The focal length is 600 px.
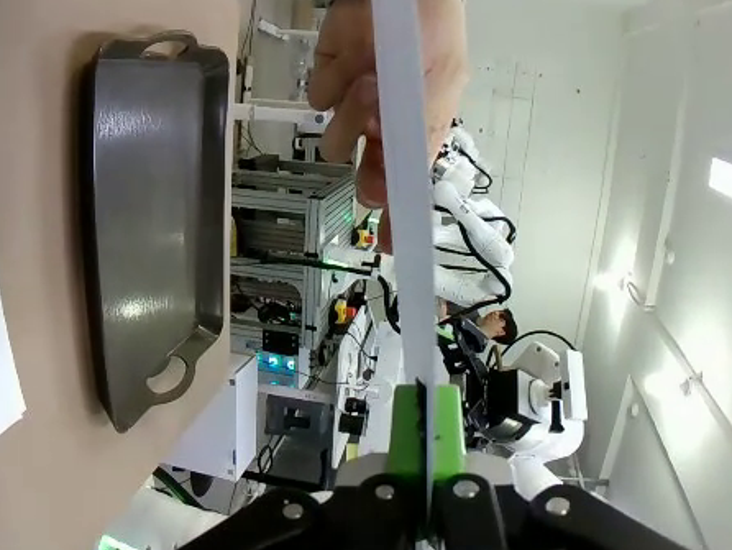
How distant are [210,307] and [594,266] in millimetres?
5069

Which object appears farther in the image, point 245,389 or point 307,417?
point 307,417

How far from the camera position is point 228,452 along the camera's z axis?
2258 mm

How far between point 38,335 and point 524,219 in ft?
17.045

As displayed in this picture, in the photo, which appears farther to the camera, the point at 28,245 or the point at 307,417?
the point at 307,417

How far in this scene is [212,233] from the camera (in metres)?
0.761

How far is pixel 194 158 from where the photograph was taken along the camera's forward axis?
0.714m

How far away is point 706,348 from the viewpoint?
3.009m

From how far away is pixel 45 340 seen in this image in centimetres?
47.1

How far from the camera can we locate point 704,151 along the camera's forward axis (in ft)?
10.465

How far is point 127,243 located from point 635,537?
584 millimetres

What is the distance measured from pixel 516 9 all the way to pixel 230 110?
478.3cm

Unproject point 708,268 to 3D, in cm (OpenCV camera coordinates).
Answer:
(201.0, -1.4, 308.6)

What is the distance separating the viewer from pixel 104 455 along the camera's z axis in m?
0.583

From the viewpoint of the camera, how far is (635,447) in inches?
155.86

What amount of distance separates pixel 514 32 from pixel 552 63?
439mm

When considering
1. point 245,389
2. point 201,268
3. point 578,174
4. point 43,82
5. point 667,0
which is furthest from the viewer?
point 578,174

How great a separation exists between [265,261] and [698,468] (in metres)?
2.602

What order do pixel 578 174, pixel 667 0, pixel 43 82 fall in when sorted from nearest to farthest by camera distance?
pixel 43 82 < pixel 667 0 < pixel 578 174

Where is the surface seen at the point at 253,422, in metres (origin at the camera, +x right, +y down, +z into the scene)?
(-0.482, 0.629, 2.443)

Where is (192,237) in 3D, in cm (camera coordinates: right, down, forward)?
(-22.2, -4.6, 73.4)

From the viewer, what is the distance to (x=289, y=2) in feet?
11.445

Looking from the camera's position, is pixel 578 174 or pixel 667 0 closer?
pixel 667 0
